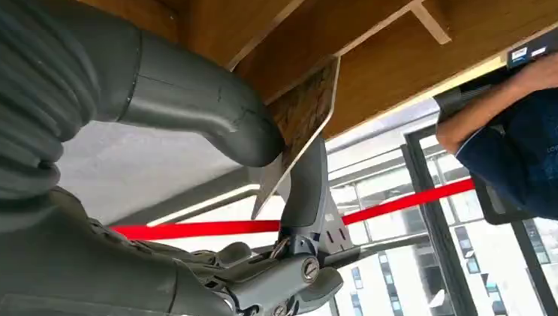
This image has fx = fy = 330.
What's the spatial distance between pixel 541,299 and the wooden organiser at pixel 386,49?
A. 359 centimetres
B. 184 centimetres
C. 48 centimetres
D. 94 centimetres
A.
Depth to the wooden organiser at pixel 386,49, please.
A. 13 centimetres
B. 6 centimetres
A.
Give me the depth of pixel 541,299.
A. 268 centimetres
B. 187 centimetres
A.
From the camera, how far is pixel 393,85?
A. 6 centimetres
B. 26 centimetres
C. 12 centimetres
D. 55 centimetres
C.
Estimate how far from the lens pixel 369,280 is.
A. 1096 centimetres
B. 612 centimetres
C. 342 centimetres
C.
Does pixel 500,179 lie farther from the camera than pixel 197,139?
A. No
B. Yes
A.
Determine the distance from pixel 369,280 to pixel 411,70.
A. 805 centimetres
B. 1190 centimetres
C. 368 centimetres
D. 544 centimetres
C.
